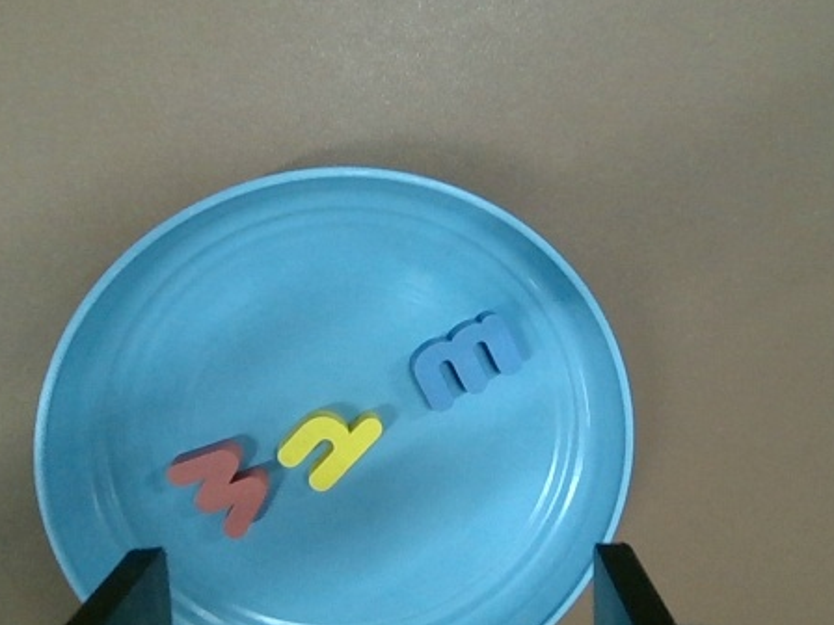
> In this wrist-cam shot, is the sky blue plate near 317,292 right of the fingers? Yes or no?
No.
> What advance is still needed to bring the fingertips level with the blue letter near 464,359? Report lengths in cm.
9.0cm.
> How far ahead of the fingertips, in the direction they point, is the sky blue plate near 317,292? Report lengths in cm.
8.9cm.
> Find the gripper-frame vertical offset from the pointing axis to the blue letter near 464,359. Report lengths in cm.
Up: 2.6cm.
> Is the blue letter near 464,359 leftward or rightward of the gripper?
Right.
